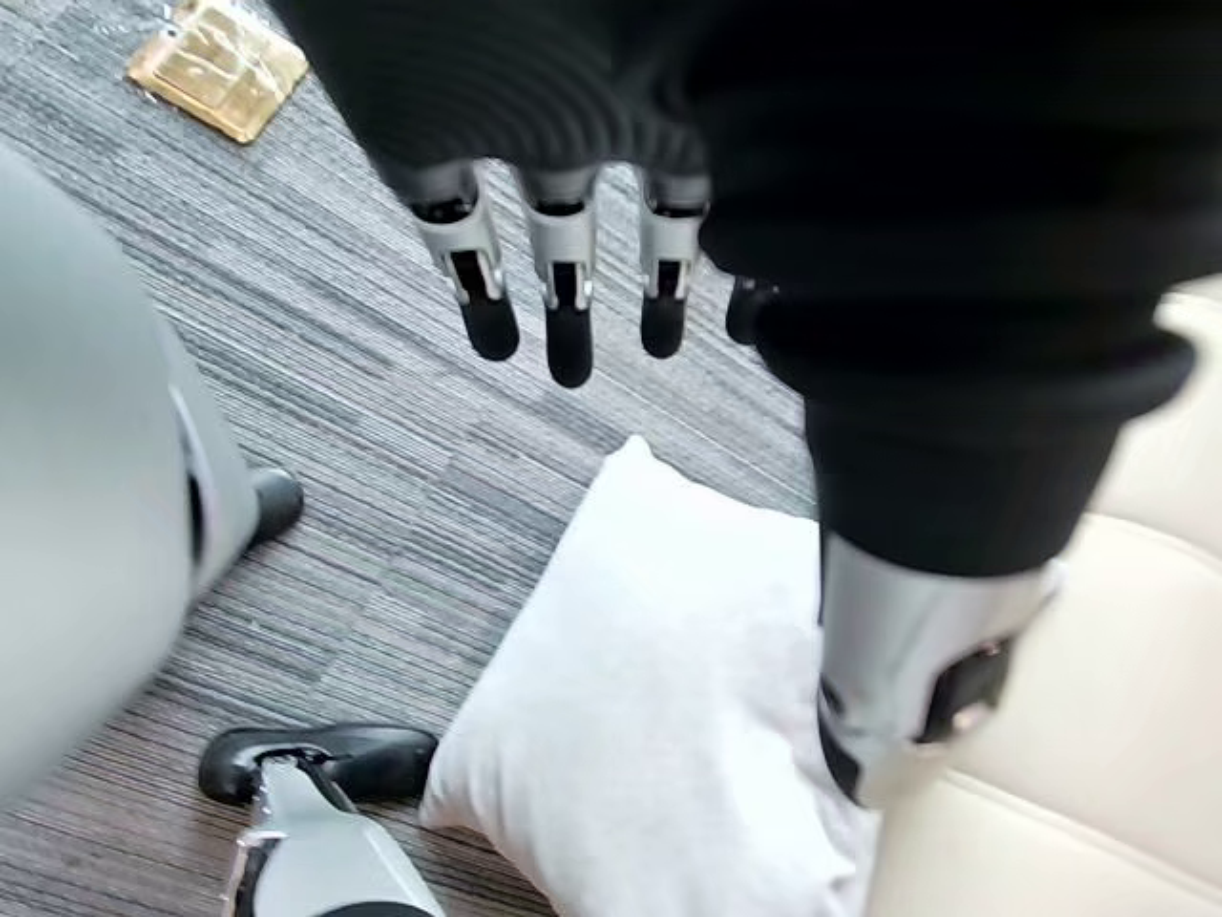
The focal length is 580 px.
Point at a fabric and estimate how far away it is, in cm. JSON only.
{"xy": [631, 749], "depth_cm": 40.6}
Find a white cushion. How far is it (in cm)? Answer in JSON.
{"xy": [1079, 810], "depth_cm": 33.6}
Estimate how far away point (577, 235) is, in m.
0.141
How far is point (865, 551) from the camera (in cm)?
6.6
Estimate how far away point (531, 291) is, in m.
0.640
